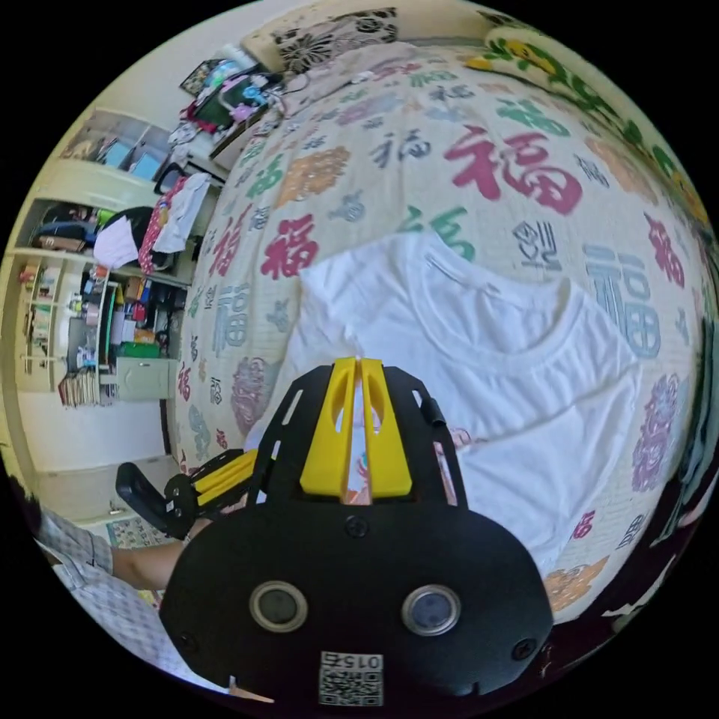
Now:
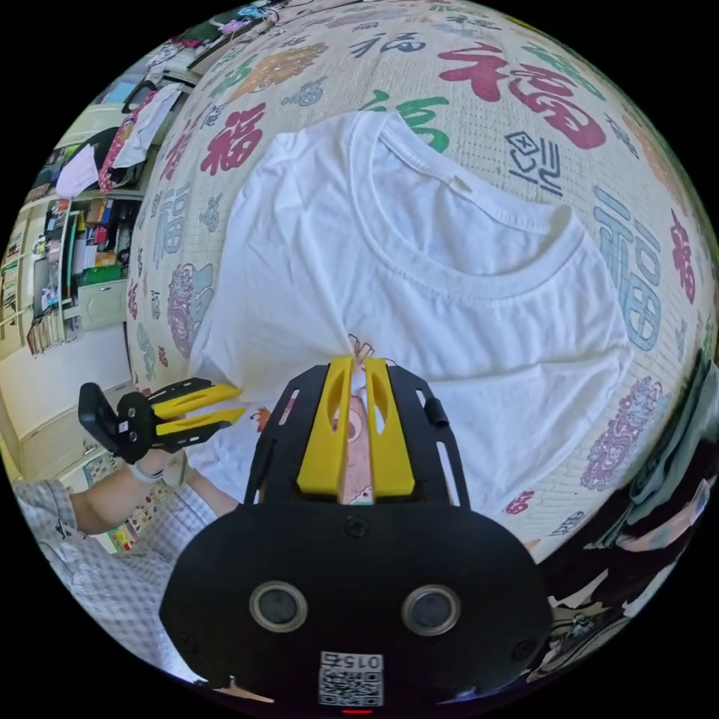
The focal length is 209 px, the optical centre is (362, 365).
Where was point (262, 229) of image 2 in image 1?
[337, 333]
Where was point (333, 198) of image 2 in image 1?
[400, 309]
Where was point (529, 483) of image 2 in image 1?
[587, 504]
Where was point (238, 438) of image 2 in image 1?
hidden
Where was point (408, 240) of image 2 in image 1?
[462, 336]
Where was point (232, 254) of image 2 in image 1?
[308, 353]
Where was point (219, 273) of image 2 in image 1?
[294, 370]
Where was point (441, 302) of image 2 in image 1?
[493, 378]
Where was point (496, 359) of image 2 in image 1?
[540, 410]
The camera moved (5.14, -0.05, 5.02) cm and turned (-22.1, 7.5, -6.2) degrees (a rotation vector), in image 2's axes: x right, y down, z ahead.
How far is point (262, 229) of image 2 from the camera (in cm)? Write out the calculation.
Match in image 1: (337, 333)
Lens distortion: too large to triangulate
Estimated depth ≈ 18.6 cm
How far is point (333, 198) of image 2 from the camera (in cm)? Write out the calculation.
Match in image 1: (400, 309)
Lens distortion: too large to triangulate
Estimated depth ≈ 15.4 cm
